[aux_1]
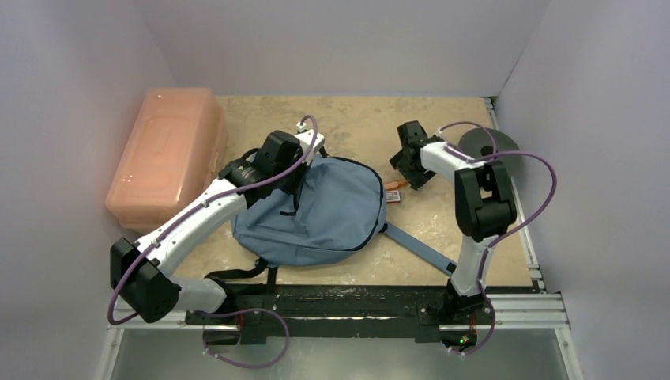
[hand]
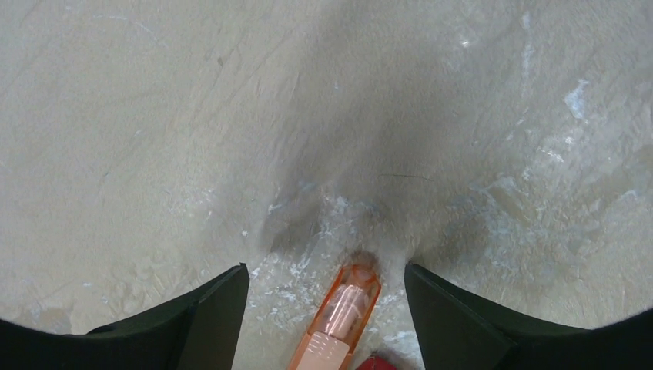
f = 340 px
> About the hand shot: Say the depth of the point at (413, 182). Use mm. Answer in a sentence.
That's 141 mm.
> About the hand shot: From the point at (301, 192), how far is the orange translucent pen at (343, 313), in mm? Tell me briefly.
Around 58 mm, point to point.
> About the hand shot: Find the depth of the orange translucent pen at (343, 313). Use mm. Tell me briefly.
Around 152 mm.
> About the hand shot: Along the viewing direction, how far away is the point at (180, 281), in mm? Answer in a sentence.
I'd estimate 181 mm.
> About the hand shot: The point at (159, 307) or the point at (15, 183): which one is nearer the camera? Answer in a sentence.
The nearer one is the point at (159, 307).
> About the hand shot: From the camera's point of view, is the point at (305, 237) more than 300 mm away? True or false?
False.
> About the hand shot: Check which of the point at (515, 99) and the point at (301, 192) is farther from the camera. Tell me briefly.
the point at (301, 192)
